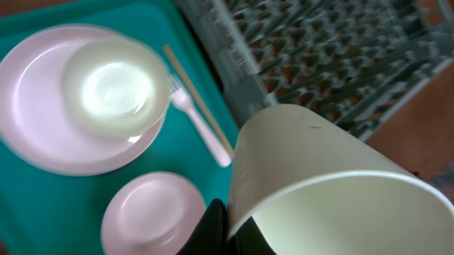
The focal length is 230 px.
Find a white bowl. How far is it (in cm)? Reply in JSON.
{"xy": [115, 81], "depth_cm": 27.6}
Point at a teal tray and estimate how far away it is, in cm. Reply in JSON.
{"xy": [52, 204], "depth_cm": 27.4}
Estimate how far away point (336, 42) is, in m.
0.45
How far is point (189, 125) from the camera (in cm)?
34.5
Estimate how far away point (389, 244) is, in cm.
10.1
